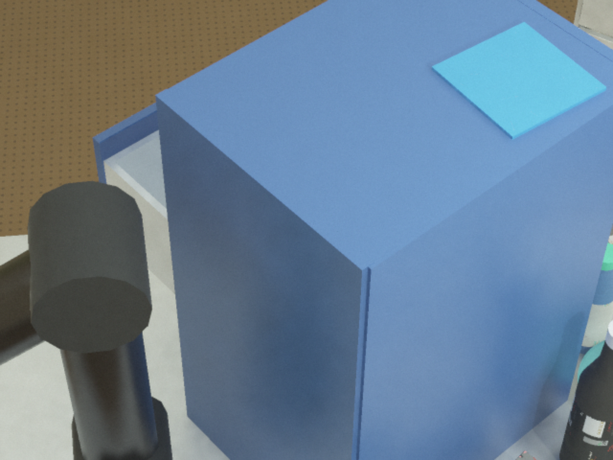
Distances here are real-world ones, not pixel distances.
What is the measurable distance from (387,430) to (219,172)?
0.963 feet

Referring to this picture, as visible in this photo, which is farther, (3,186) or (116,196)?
(3,186)

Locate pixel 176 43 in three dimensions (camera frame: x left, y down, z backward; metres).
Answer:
(0.313, -0.449, -3.330)

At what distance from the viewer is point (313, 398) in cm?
126.3

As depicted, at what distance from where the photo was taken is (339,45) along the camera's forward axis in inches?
49.12

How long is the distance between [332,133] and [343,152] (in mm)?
24

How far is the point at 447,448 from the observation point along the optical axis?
1.41 m

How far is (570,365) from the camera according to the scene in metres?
1.52

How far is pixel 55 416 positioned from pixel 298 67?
0.56 meters

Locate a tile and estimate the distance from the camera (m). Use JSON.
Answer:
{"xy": [518, 80], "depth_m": 1.212}

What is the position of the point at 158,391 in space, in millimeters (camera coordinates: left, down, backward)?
(170, 185, -1586)

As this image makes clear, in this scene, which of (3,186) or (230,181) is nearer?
(230,181)

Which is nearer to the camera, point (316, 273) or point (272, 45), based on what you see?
point (316, 273)

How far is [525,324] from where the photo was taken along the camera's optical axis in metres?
1.36

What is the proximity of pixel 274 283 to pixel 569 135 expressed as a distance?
0.28m

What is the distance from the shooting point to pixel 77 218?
1.13 meters

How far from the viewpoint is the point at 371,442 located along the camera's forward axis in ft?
4.15

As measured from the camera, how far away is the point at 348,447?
1258 mm
